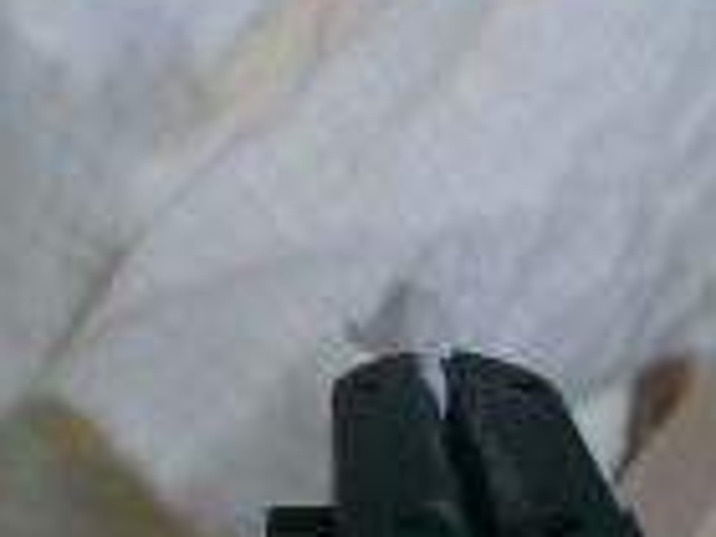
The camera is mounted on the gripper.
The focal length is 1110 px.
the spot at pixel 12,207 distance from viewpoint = 18 cm.
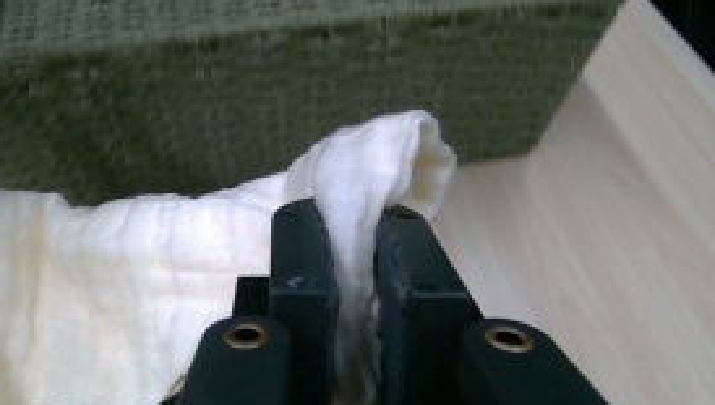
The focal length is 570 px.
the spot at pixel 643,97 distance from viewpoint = 40 cm.
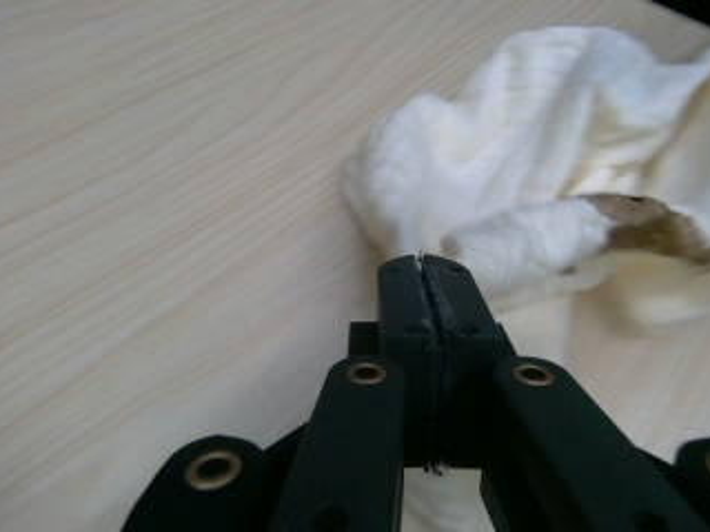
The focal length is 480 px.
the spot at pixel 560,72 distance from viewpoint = 22 cm.
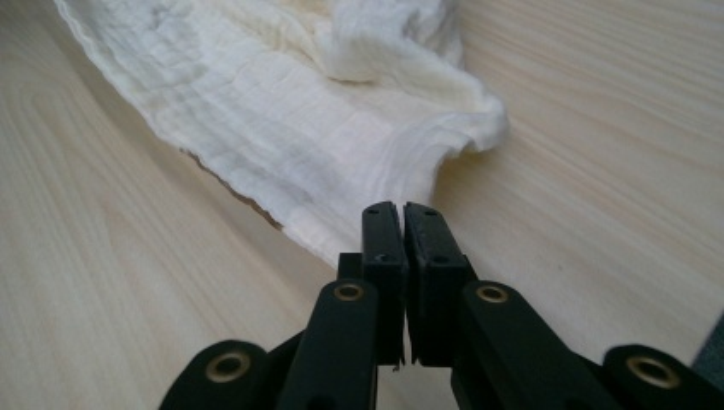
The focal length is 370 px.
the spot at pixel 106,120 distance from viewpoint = 20 cm.
